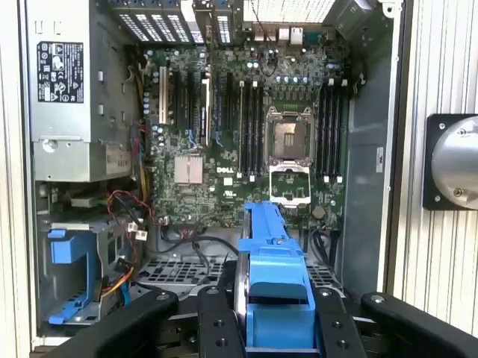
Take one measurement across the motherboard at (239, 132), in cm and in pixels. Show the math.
True size: about 30.8 cm
Edge pixels: (149, 132), (346, 134)
Apparent size = sqrt((346 - 149)^2 + (134 - 132)^2) = 197 px
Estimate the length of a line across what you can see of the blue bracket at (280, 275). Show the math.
True size: about 1.9 cm
Edge pixels: (249, 278), (307, 273)
Apparent size = sqrt((307 - 249)^2 + (278 - 273)^2) = 58 px
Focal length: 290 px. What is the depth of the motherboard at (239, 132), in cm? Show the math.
Depth = focal length * true size / apparent size = 290 * 30.8 / 197 = 45.3 cm
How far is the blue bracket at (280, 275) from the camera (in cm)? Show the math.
Depth = focal length * true size / apparent size = 290 * 1.9 / 58 = 9.5 cm
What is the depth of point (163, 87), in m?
0.443
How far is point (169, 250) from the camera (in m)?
0.485
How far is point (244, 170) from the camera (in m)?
0.463
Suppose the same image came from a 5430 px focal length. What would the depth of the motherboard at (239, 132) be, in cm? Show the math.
Depth = focal length * true size / apparent size = 5430 * 30.8 / 197 = 849.0 cm
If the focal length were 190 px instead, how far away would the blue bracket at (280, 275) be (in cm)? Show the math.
Depth = focal length * true size / apparent size = 190 * 1.9 / 58 = 6.2 cm
